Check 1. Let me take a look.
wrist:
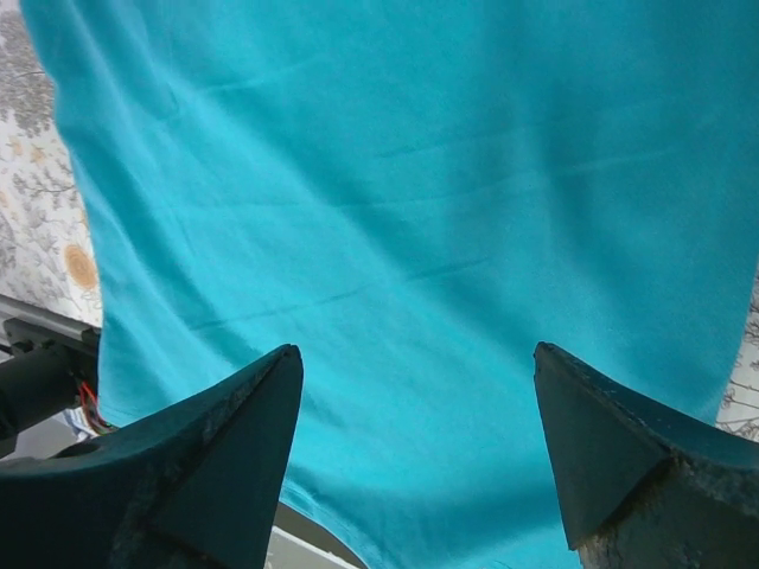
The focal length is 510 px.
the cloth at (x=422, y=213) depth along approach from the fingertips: 10.5 cm
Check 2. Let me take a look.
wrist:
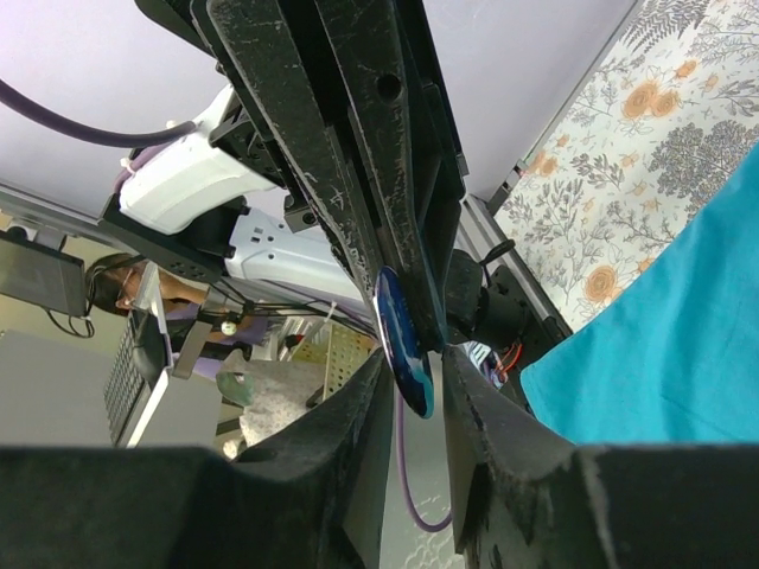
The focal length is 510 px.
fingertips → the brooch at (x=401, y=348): 1.9 cm
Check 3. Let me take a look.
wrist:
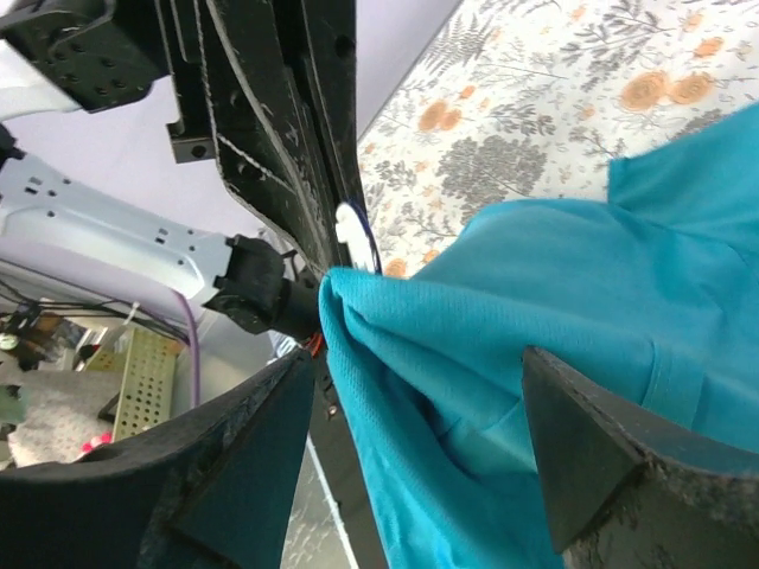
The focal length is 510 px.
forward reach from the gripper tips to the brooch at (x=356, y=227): 4.0 cm
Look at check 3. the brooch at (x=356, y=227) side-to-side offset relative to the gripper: left: 2.0 cm
